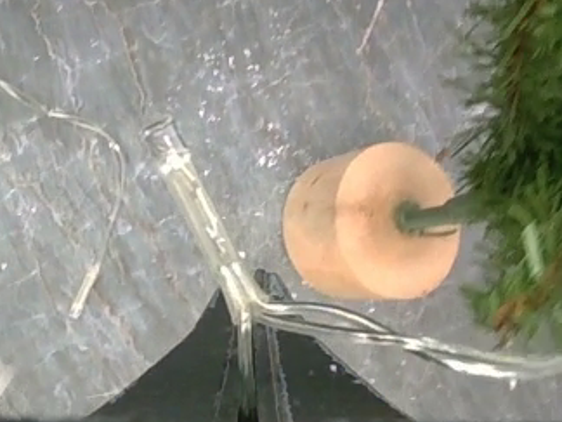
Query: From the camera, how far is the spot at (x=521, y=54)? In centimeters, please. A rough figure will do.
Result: 19
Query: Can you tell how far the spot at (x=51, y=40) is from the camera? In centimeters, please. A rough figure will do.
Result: 33
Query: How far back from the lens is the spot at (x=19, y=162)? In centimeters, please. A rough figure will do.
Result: 32
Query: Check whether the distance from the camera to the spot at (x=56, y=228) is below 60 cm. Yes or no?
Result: Yes
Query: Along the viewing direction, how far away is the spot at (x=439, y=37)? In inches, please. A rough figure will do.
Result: 17
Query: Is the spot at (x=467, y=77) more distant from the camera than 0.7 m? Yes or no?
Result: No
